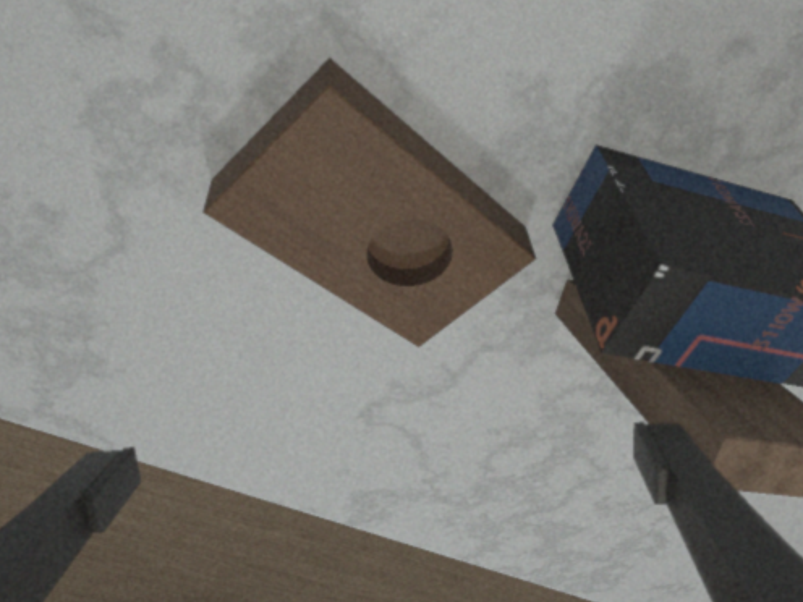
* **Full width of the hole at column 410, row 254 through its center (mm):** 27 mm
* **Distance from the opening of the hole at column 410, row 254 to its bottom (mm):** 9 mm
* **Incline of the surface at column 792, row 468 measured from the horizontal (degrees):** 19 degrees
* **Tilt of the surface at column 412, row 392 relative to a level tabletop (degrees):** 0 degrees
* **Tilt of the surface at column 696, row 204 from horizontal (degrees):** 90 degrees
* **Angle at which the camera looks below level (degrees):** 47 degrees
